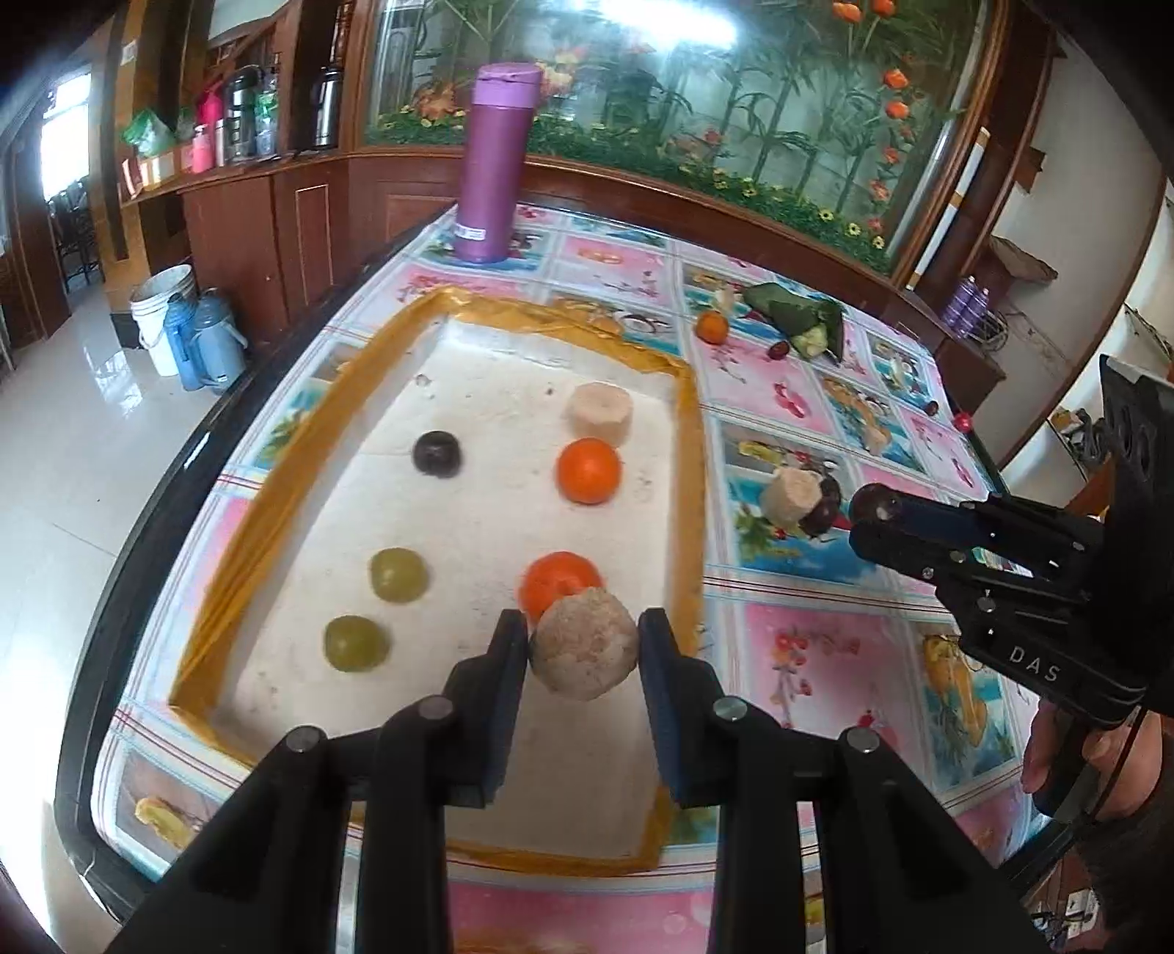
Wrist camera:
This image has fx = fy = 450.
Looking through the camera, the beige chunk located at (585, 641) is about 4 in away.
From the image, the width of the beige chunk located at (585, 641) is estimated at 1 in.
